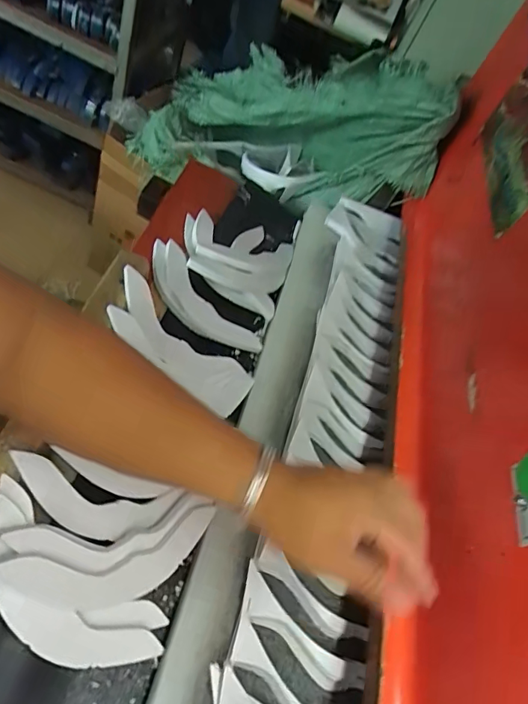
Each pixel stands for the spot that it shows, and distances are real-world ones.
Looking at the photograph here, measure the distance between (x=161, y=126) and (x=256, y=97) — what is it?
17.6 cm

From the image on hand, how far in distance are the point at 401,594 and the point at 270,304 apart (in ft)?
1.476

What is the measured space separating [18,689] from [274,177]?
2.493ft

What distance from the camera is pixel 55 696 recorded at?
37.4 centimetres

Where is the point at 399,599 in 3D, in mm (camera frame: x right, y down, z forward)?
(86, 157, 300)

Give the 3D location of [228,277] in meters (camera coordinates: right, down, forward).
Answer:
(-0.050, -0.104, 0.655)

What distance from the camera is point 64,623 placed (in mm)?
377

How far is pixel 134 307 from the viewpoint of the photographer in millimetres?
560

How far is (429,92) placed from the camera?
66.6 centimetres

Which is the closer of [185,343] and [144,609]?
[144,609]

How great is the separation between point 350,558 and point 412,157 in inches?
26.21

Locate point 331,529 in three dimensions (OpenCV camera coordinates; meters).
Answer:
(0.044, 0.117, 0.310)

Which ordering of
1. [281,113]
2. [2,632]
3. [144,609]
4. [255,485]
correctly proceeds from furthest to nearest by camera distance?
[281,113]
[144,609]
[2,632]
[255,485]

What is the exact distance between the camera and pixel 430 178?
76.8 centimetres

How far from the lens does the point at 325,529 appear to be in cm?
31.0

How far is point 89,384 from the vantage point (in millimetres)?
333

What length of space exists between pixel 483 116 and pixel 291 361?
1.388ft

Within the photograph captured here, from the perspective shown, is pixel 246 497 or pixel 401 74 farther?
pixel 401 74

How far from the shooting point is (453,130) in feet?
2.535

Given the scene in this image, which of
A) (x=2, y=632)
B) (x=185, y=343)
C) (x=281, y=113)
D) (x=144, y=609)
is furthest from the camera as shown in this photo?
(x=281, y=113)

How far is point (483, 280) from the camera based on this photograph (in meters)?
0.713

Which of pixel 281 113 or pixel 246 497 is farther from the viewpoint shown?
pixel 281 113

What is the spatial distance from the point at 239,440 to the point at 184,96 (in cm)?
73.1
